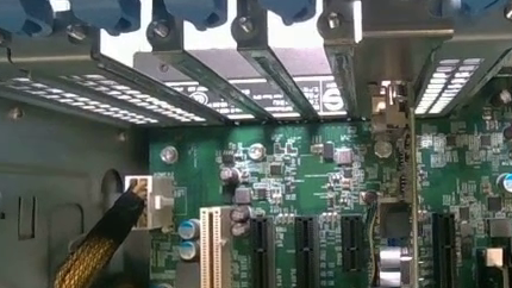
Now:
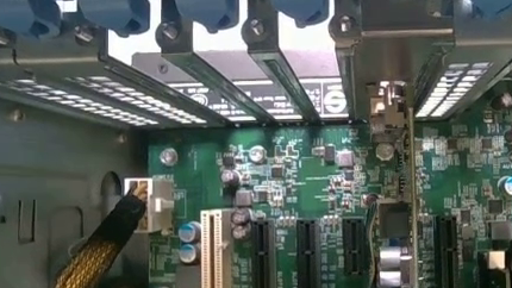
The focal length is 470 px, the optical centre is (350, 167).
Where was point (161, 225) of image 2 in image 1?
[161, 222]
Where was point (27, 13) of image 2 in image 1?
[19, 12]
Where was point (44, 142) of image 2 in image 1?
[44, 140]
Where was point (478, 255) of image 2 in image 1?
[476, 252]
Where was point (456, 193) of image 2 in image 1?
[455, 190]
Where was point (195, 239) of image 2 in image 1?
[195, 236]
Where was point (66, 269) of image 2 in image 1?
[64, 265]
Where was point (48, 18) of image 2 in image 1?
[40, 17]
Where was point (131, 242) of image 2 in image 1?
[130, 238]
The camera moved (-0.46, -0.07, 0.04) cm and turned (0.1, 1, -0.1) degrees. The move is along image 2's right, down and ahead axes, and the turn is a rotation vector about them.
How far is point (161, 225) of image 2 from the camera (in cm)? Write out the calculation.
In image 1: (161, 222)
Lens distortion: small
Corrected for the turn = (161, 222) rotated by (-0.1, -1, 0.1) degrees = (151, 223)
Parallax in x = 151 - 161 = -10 px
Pixels from centre = 151 - 350 = -199 px
Depth = (focal length * move right - pixels from centre * move ahead) / parallax = (470 * (-0.46) - (-199) * 0.04) / (-10) = (-216.2 - (-7.96)) / (-10) = -208.24 / (-10) = 20.8 cm
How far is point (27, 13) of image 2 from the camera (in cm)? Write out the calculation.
In image 1: (19, 12)
Lens distortion: small
Corrected for the turn = (19, 12) rotated by (-0.1, -1, 0.1) degrees = (7, 10)
Parallax in x = 7 - 27 = -20 px
Pixels from centre = 7 - 350 = -343 px
Depth = (focal length * move right - pixels from centre * move ahead) / parallax = (470 * (-0.46) - (-343) * 0.04) / (-20) = (-216.2 - (-13.72)) / (-20) = -202.48 / (-20) = 10.1 cm
